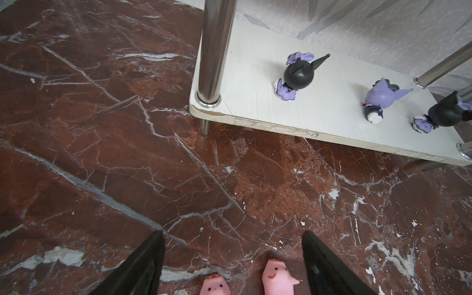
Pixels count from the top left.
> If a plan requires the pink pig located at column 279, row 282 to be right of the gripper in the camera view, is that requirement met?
Yes.
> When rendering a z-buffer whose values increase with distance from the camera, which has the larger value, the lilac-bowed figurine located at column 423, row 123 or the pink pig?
The lilac-bowed figurine.
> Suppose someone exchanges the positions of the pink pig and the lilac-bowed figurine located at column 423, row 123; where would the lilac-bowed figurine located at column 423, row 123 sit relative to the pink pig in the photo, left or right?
Left.
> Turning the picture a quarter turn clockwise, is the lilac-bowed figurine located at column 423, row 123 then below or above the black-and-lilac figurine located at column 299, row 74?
Below.
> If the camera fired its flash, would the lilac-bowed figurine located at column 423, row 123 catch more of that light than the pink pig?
No.
